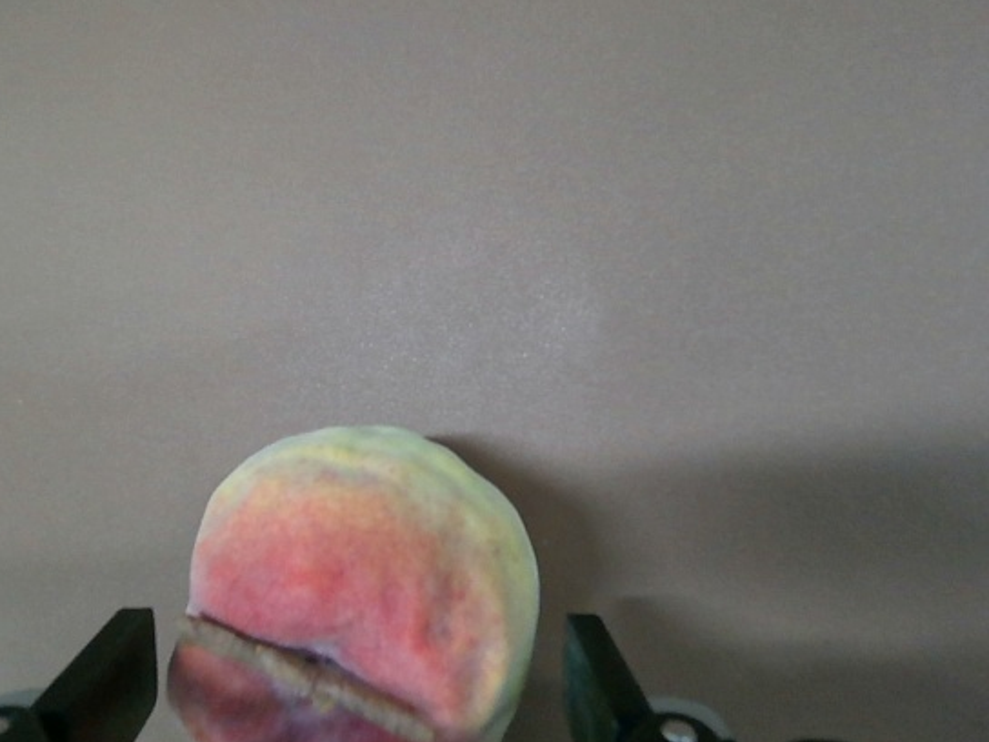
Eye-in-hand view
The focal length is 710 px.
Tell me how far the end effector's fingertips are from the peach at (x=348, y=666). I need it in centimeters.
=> around 2.8 cm
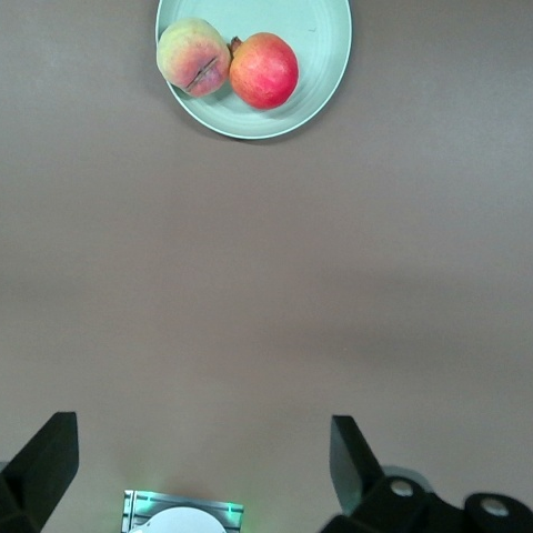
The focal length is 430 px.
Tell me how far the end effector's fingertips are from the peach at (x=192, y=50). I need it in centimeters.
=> around 42.2 cm
